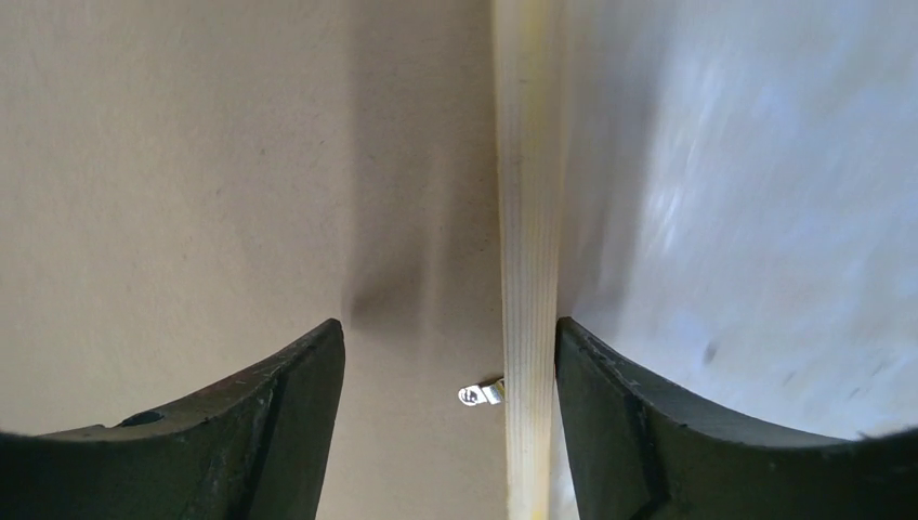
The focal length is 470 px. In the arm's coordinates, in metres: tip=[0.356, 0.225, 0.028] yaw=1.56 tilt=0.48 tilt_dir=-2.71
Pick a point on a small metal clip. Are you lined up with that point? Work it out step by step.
Small metal clip: pixel (486, 392)
Spot straight below the gripper: (452, 316)
Gap right in the image ~ 0.012 m
Gap up in the image ~ -0.031 m
Image right, in the arm's axes = (cos(yaw), sin(yaw)) = (cos(1.56), sin(1.56)) = (0.011, 1.000)
Image up, in the arm's axes = (-sin(yaw), cos(yaw)) = (-1.000, 0.011)
Move = gap right * image right + gap up * image up = 0.012 * (0.011, 1.000) + (-0.031) * (-1.000, 0.011) = (0.031, 0.012) m
Target = tip + move = (0.356, 0.225) + (0.031, 0.012) = (0.387, 0.237) m
Length of the move = sqrt(0.031**2 + 0.012**2) = 0.033 m
Lined up (within 0.02 m)? 0.033 >= 0.02, so no
